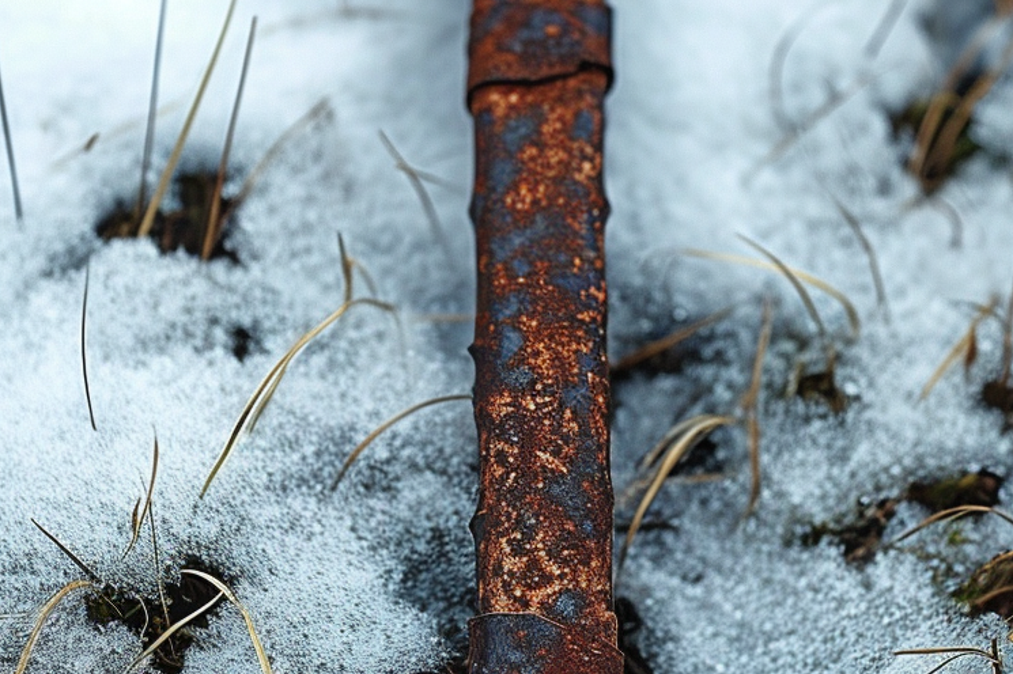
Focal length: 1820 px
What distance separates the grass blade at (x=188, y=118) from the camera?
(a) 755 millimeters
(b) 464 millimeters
(b) 464 millimeters
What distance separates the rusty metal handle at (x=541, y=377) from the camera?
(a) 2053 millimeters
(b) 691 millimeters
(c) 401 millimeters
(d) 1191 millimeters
(c) 401 millimeters
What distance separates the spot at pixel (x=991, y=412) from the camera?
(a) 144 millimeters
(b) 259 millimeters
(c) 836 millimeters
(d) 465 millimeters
(d) 465 millimeters
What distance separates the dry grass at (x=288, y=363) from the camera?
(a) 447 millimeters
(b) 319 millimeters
(a) 447 millimeters
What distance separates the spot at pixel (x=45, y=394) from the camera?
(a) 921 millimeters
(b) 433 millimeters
(b) 433 millimeters
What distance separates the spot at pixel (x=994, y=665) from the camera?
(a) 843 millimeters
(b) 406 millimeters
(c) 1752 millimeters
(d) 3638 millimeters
(b) 406 millimeters
